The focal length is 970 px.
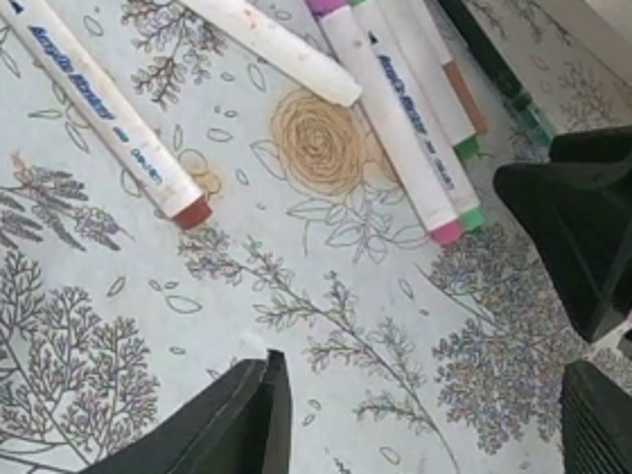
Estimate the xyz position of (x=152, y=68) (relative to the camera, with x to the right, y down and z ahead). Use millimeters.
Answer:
(-49, -52, 309)

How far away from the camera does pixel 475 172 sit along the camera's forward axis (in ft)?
1.247

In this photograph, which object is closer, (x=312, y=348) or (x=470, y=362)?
(x=312, y=348)

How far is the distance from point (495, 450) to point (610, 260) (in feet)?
0.269

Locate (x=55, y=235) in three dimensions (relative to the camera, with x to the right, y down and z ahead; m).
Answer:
(-0.071, 0.000, 0.278)

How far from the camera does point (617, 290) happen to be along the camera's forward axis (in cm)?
31.6

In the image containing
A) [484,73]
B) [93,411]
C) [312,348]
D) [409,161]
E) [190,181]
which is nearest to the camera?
[93,411]

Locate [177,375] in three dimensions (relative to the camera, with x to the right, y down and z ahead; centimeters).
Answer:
(-3.9, 4.0, 28.8)

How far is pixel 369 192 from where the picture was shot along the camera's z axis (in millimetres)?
347

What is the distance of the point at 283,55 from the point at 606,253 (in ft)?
0.424

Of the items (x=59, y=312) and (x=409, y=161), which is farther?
(x=409, y=161)

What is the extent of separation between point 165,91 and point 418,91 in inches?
3.86

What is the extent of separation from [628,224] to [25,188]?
0.178 m

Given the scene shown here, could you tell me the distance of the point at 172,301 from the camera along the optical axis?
0.293m

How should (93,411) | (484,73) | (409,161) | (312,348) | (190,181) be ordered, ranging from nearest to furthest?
(93,411) → (190,181) → (312,348) → (409,161) → (484,73)

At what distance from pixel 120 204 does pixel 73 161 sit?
18 mm

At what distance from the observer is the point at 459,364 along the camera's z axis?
0.351 meters

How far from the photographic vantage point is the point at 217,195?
1.021ft

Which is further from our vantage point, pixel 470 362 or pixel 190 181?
pixel 470 362

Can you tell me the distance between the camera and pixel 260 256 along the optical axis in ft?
1.032

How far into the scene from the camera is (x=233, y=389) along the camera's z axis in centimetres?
12.6

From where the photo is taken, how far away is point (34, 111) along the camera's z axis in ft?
0.932

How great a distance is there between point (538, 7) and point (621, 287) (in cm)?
16.7
